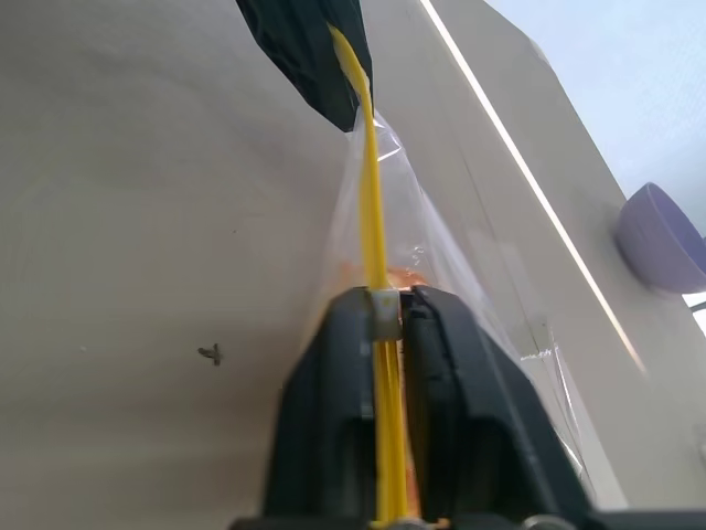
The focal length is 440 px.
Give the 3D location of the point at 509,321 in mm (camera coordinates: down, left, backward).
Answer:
(36, -101, -268)

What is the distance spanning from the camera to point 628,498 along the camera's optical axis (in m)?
0.254

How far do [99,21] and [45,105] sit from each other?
5.8cm

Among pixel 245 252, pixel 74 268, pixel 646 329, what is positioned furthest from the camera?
pixel 646 329

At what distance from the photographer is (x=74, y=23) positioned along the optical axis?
173 mm

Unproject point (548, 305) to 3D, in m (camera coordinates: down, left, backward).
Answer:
(0.030, -0.146, -0.312)

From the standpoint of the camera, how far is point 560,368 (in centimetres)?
27.9

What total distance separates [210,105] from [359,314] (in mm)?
157

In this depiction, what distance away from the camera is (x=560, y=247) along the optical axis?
380 mm

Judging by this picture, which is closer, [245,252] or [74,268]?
[74,268]

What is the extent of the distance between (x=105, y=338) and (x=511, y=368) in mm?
113

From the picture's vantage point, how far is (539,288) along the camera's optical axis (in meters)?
0.317

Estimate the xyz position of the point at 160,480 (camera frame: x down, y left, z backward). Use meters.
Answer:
(0.060, 0.051, -0.118)

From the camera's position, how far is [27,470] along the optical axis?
0.338 feet

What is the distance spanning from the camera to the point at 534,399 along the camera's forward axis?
0.065m

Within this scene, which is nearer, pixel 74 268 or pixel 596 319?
pixel 74 268

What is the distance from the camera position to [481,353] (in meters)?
0.069

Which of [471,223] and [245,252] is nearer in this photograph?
[245,252]

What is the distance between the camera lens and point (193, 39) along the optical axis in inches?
8.39

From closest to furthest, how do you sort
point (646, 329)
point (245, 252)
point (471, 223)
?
point (245, 252), point (471, 223), point (646, 329)

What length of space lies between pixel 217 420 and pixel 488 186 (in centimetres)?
28.7

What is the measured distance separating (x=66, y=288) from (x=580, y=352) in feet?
1.027
